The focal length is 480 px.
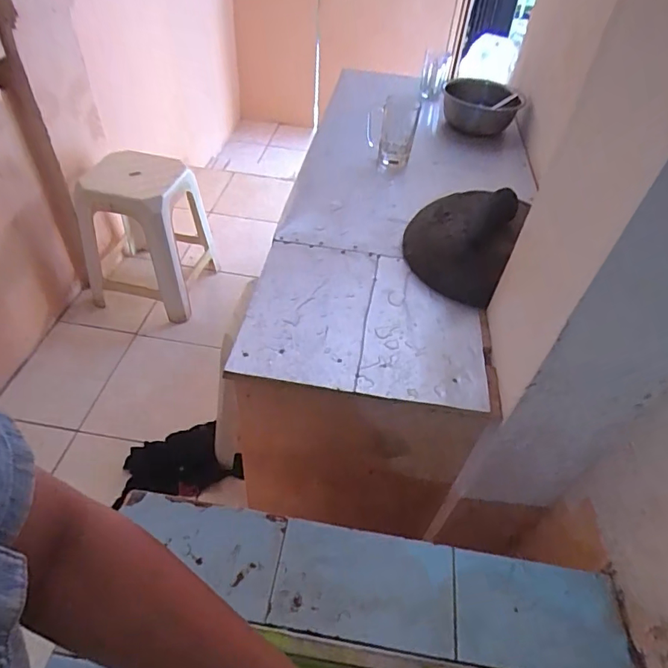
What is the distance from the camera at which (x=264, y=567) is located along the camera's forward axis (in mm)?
530

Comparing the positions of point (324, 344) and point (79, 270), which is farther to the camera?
point (79, 270)

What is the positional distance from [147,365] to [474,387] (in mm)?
1372

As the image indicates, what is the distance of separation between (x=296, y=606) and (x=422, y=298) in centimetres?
45.7

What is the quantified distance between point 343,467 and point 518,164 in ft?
2.899

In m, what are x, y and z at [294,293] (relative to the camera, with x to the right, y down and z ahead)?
(-0.060, -0.061, 0.726)

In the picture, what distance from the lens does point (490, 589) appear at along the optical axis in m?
0.526

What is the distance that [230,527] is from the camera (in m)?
0.559

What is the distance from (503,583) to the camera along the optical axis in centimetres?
53.0

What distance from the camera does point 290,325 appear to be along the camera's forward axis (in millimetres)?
669

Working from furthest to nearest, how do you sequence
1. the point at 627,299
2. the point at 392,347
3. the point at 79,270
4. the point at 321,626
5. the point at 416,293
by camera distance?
1. the point at 79,270
2. the point at 416,293
3. the point at 392,347
4. the point at 321,626
5. the point at 627,299

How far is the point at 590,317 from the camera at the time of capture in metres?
0.452

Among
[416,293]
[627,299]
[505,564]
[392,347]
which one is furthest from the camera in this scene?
[416,293]

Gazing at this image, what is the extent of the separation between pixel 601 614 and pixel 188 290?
144.6 cm

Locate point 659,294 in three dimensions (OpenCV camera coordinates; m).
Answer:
(0.288, -0.035, 0.423)

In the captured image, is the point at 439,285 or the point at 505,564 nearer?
the point at 505,564

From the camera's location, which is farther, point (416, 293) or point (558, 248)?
point (416, 293)

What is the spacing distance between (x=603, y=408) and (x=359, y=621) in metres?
0.358

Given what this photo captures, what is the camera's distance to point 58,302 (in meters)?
1.634

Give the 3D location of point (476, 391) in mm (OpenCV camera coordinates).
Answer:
(182, 74, 608)

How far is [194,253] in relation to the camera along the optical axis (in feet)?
6.294

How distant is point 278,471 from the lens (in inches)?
30.64

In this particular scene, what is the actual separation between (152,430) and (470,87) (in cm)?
148.7
